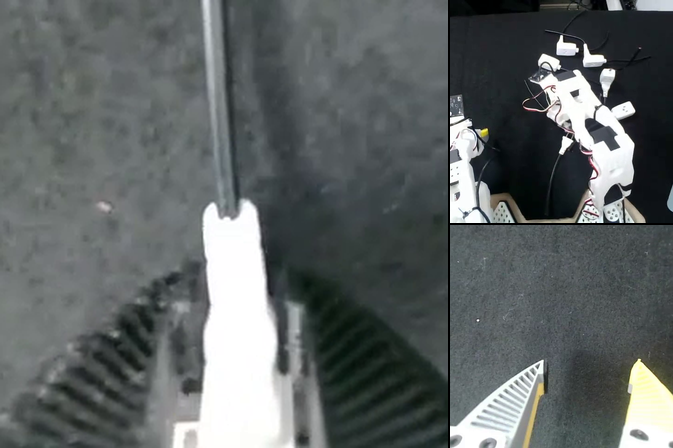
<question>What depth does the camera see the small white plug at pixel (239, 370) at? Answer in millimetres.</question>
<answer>114 mm</answer>
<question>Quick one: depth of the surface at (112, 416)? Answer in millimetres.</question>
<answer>100 mm</answer>
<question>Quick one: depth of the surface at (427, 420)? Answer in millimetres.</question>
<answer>94 mm</answer>
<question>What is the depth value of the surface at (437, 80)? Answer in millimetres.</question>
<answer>92 mm</answer>
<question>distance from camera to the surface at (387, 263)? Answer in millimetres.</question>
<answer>112 mm</answer>
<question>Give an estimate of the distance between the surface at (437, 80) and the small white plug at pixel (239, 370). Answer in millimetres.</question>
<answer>53 mm</answer>
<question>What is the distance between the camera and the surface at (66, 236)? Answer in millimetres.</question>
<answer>121 mm</answer>
